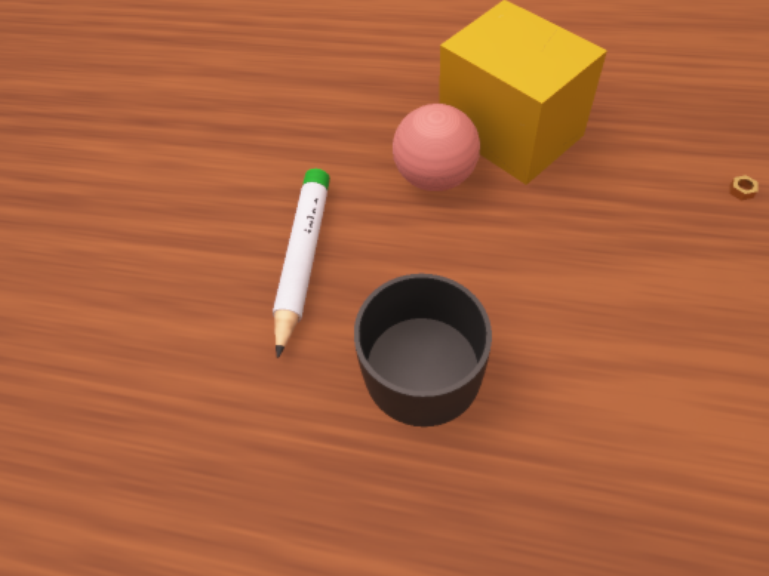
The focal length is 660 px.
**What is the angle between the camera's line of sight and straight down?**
31°

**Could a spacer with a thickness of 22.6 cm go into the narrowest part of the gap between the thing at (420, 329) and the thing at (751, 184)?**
no

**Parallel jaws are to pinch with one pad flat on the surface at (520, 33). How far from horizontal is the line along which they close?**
90°

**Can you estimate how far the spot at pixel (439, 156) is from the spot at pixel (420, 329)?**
7.5 cm

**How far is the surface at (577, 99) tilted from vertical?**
0°

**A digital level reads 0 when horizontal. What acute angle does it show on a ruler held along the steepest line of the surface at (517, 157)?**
90°

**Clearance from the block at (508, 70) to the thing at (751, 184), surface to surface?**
6.8 cm

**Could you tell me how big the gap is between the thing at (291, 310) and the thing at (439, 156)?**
3.3 cm

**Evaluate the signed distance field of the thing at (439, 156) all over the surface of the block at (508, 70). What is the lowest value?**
0.5 cm

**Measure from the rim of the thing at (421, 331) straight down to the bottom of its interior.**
3.0 cm

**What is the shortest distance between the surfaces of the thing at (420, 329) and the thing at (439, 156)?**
5.7 cm

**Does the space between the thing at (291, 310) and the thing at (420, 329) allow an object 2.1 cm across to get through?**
yes

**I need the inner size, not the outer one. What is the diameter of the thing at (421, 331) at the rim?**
4.5 cm

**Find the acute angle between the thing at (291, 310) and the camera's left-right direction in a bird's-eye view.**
84°

